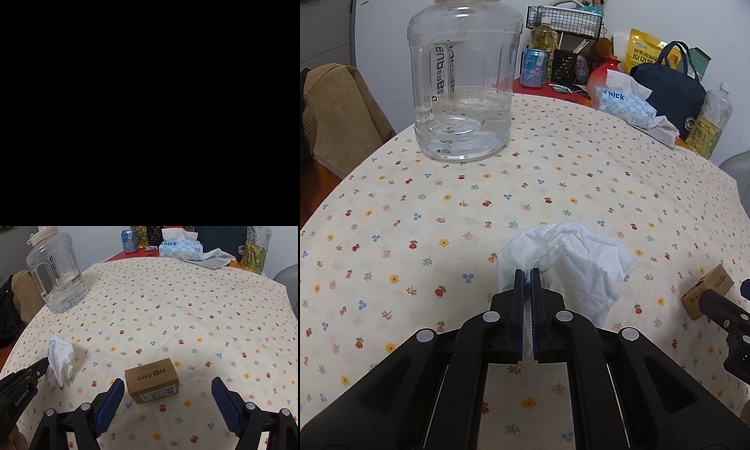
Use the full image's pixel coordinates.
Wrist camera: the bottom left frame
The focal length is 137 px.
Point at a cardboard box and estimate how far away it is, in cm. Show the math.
Position in the image: (151, 383)
Edges: (127, 389), (177, 374)
Size in the image = √((177 − 127)² + (389 − 374)²) = 52 px
Actual size ≈ 4.6 cm
Depth = focal length × actual size / size in the image = 137 × 4.6 / 52 = 12.1 cm
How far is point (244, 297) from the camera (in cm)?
25.0
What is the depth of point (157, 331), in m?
0.194
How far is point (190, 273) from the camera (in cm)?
31.3
